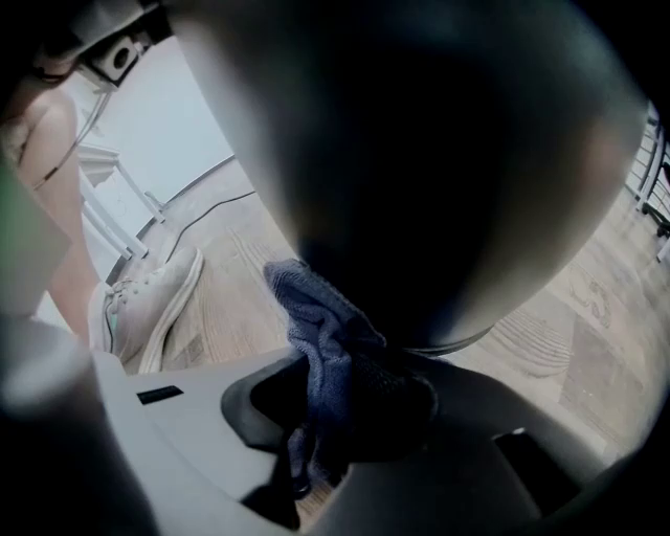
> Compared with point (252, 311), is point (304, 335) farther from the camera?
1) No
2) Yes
1
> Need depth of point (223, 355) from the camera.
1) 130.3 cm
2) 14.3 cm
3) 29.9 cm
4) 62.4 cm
2
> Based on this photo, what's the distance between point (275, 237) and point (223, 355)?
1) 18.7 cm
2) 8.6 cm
1
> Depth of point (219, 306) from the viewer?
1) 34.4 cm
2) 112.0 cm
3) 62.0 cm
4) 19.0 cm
4
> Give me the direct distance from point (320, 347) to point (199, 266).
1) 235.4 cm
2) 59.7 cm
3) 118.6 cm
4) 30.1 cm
4
